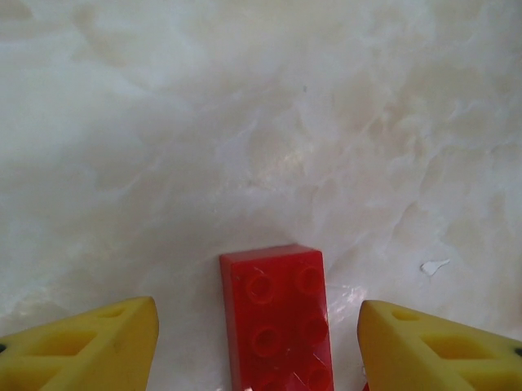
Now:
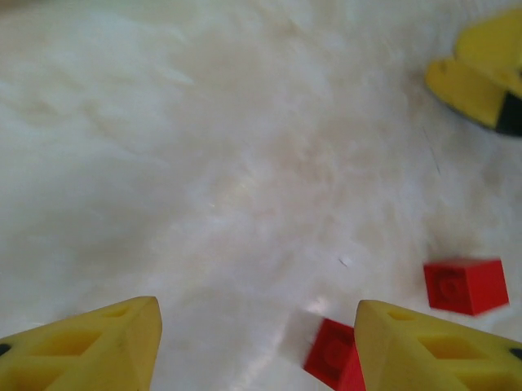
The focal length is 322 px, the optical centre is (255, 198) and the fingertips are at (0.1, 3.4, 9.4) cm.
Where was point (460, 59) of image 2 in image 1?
out of view
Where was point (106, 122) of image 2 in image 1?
[106, 38]
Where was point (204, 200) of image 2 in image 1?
[239, 165]
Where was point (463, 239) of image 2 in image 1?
out of view
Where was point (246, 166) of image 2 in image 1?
[301, 121]
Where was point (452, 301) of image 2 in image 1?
out of view
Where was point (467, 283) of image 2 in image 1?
out of view
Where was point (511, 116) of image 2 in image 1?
out of view
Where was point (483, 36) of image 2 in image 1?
out of view
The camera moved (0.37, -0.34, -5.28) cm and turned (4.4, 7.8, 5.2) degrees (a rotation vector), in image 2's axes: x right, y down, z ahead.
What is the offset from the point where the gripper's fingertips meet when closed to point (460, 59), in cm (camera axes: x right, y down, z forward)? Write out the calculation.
Match in image 1: out of view, so can't triangulate
Depth by eye ≈ 16.7 cm
Right of the camera ≈ 10.8 cm
Down from the camera ≈ -7.3 cm
Offset = (right, down, depth) − fingertips = (10.8, -7.3, 16.7) − (0.1, 3.4, 9.4) = (10.7, -10.7, 7.3) cm
Between the fingers? no
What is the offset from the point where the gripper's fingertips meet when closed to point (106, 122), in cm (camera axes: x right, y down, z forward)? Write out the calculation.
Match in image 1: (106, 38)
Lens distortion: small
Without the rotation = (106, 38) rotated by (-4.4, -7.8, -5.2) degrees = (41, 73)
Parallax in x = 41 − 106 = -65 px
Pixels from centre = 41 − 255 = -214 px
Depth = (focal length × move right − pixels from centre × move ahead) ÷ parallax = (322 × 0.37 − (-214) × (-5.28)) ÷ (-65) = (119.14 − 1129.92) ÷ (-65) = -1010.78 ÷ (-65) = 15.6 cm
Right of the camera = (x − centre x) × depth ÷ focal length = (106 − 255) × 15.6 ÷ 322 = -7.2 cm
Down from the camera = (y − centre y) × depth ÷ focal length = (122 − 198) × 15.6 ÷ 322 = -3.7 cm
Offset = (right, down, depth) − fingertips = (-7.2, -3.7, 15.6) − (0.1, 3.4, 9.4) = (-7.3, -7.1, 6.2) cm
Between the fingers? no
